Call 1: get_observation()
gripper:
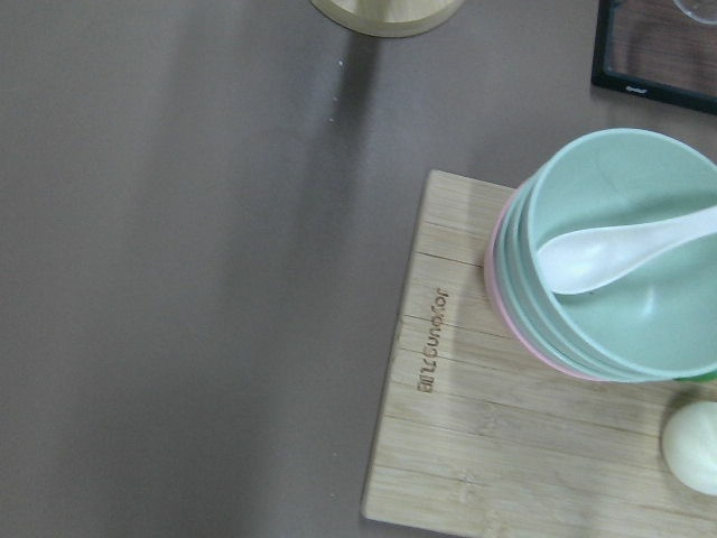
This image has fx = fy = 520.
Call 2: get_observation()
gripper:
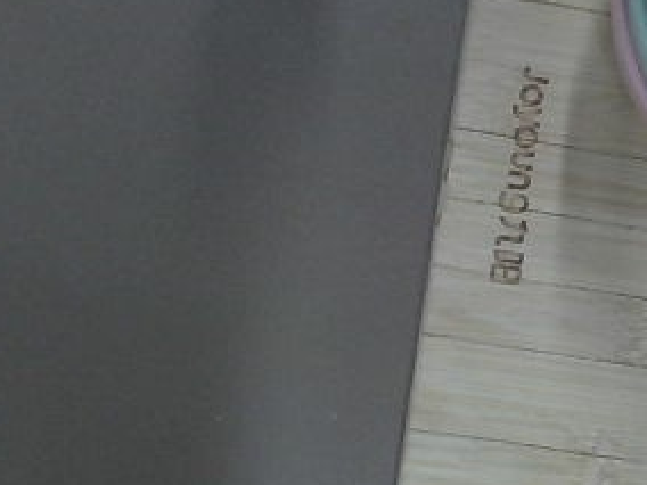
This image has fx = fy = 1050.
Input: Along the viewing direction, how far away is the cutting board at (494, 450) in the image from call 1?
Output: About 34.3 cm
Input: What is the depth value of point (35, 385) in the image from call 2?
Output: About 35.6 cm
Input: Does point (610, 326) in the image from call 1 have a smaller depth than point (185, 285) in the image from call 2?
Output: Yes
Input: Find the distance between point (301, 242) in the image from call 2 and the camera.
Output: About 35.6 cm
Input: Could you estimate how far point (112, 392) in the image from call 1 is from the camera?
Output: About 32.9 cm
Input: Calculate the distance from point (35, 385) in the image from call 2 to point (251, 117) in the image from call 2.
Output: About 11.3 cm
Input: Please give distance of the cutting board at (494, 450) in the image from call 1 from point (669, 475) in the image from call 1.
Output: About 12.7 cm
